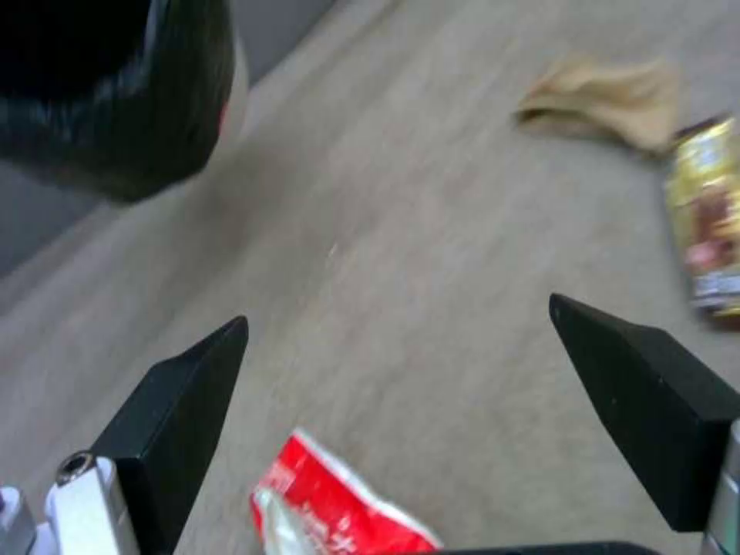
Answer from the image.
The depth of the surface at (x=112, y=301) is 55 cm.
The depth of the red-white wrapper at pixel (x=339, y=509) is 30 cm.
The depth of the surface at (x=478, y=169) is 50 cm.
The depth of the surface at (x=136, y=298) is 54 cm.
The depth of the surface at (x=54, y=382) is 50 cm.
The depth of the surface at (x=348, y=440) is 36 cm.
